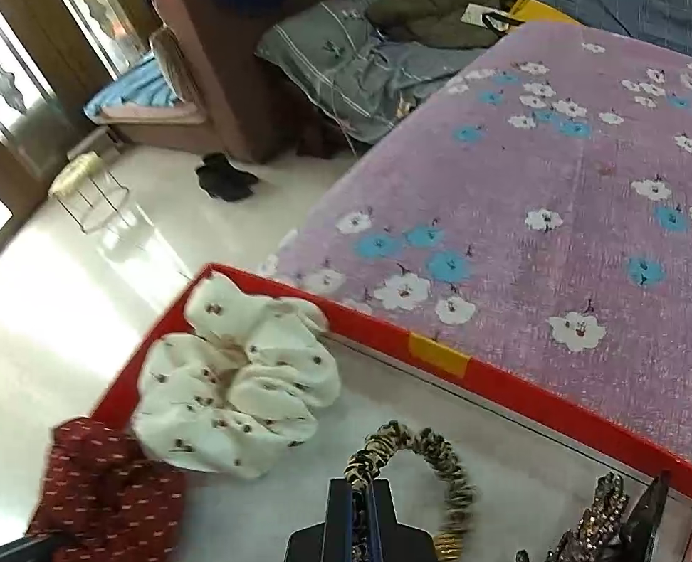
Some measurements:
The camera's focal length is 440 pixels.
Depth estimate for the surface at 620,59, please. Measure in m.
0.354

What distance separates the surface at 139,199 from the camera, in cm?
205.3

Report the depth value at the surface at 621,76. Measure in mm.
332

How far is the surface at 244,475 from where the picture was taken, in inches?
6.3

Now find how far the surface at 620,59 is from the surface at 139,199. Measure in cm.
216.3

